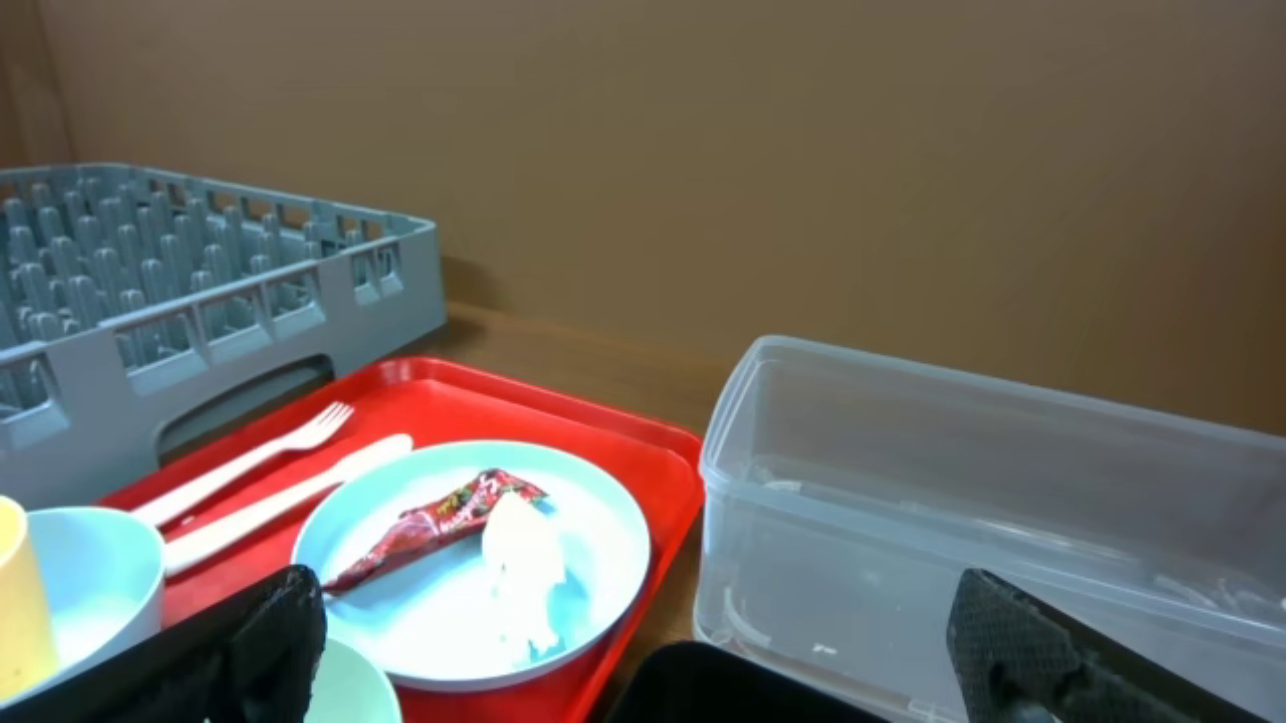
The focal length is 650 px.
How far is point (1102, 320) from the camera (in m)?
0.513
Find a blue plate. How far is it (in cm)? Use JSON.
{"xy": [412, 619], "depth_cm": 31.6}
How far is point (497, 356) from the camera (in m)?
0.608
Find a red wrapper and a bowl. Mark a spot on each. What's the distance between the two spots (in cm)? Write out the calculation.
Red wrapper: at (439, 523), depth ≈ 36.8 cm
Bowl: at (101, 551), depth ≈ 30.2 cm
Gap across the image ≈ 13.9 cm
Depth gap = 36.8 - 30.2 = 6.6 cm
Distance = sqrt(gap across the image^2 + depth gap^2) = sqrt(13.9^2 + 6.6^2) = 15.4 cm
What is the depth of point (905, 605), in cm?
27.0
